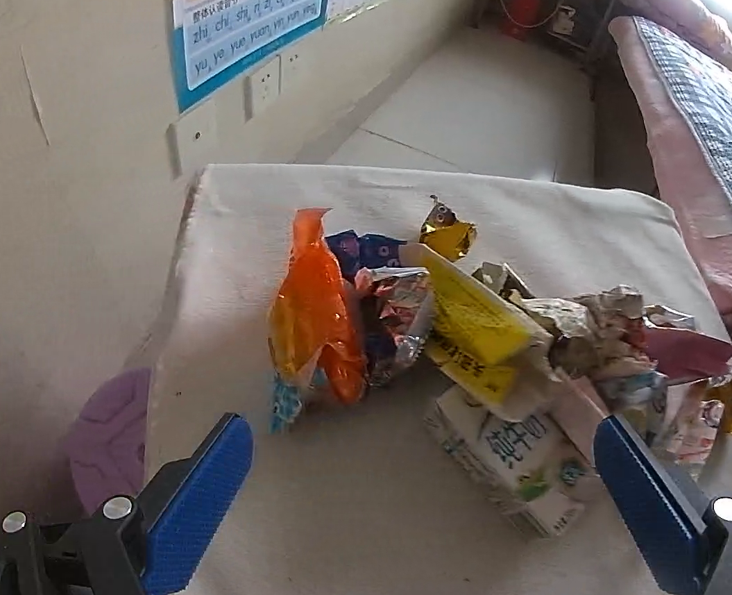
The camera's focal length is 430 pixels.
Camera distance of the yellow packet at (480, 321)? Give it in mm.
216 millimetres
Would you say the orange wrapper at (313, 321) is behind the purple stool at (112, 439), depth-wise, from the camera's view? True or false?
false
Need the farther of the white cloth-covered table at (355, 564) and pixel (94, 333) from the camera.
pixel (94, 333)
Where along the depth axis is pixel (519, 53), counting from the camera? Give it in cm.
173.6 centimetres
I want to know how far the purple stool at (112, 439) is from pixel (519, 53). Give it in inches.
84.5 inches
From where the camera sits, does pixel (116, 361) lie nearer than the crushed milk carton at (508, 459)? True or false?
false
